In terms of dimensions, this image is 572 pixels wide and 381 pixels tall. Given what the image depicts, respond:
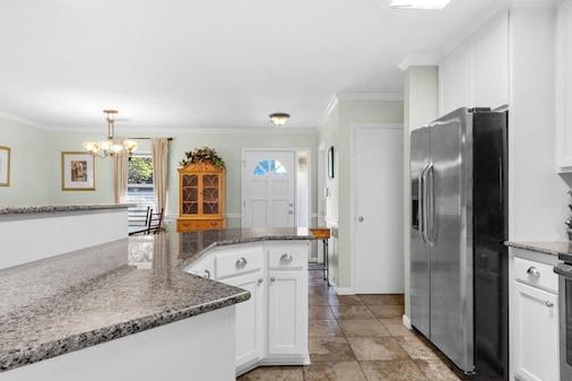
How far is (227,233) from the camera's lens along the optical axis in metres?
2.59

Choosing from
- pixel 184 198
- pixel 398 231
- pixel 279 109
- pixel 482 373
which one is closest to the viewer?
pixel 482 373

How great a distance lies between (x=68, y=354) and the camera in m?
0.66

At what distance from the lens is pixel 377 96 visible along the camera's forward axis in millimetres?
4445

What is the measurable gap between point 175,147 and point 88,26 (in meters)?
3.94

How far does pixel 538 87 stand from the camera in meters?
2.27

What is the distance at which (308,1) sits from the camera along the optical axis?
96.4 inches

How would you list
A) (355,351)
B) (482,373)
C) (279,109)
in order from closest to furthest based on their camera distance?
(482,373) < (355,351) < (279,109)

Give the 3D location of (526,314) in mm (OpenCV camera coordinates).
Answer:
(1352, 701, 2072)

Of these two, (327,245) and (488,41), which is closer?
(488,41)

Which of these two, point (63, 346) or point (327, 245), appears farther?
point (327, 245)

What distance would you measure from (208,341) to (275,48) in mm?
2784

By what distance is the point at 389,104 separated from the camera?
4.49 m

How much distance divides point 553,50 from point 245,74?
8.49ft

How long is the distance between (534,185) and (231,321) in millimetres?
2124

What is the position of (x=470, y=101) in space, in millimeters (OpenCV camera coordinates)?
(1339, -644, 2724)

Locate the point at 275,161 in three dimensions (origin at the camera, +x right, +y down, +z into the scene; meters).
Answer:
(-0.19, -0.52, 6.73)

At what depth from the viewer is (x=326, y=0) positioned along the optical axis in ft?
7.99

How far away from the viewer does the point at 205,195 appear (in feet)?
21.0

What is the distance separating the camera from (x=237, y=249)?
2247mm

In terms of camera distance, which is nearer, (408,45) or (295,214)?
(408,45)

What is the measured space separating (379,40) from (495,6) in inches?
33.1

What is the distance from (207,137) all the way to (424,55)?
4326 mm
